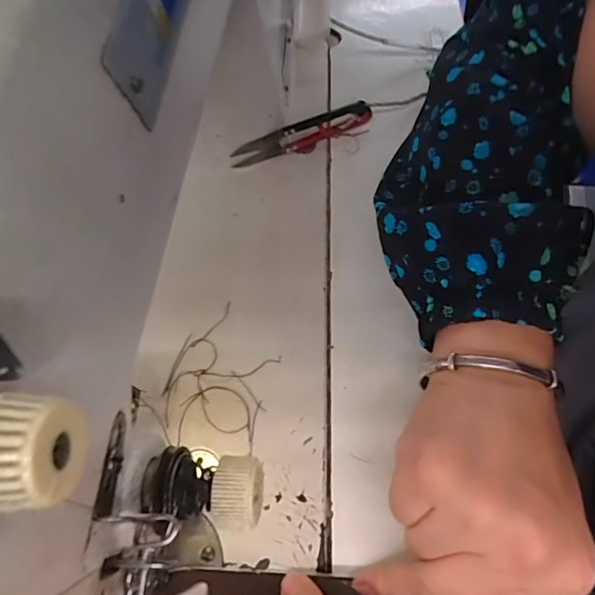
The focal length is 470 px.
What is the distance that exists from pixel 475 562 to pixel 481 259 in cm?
12.7

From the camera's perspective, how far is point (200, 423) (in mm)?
274

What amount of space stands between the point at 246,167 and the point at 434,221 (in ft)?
0.539

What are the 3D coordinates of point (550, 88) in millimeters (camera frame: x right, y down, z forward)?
(136, -112, 253)

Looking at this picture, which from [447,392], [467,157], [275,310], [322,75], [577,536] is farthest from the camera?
[322,75]

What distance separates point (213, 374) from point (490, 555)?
17.4cm

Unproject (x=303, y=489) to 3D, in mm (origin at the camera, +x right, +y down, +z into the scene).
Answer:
(3, 103, 253)

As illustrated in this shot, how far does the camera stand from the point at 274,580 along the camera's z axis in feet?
0.769

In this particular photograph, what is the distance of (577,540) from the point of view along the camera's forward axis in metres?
0.169

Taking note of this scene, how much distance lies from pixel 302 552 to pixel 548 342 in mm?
159

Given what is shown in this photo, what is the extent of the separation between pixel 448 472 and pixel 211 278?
0.198 metres

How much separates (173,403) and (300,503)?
0.094 meters

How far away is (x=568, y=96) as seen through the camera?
0.252 meters

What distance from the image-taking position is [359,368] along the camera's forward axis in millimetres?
276

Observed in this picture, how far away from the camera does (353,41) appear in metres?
0.370

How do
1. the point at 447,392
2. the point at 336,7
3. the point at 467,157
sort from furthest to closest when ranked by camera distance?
1. the point at 336,7
2. the point at 467,157
3. the point at 447,392

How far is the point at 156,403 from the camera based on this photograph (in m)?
0.282

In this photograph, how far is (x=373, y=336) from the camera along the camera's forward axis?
0.284 meters

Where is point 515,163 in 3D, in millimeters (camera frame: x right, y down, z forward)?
(113, -69, 243)

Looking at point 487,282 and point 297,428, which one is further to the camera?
point 297,428

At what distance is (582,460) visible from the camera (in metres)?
0.372

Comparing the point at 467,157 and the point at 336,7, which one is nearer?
the point at 467,157

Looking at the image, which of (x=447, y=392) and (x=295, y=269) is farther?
(x=295, y=269)
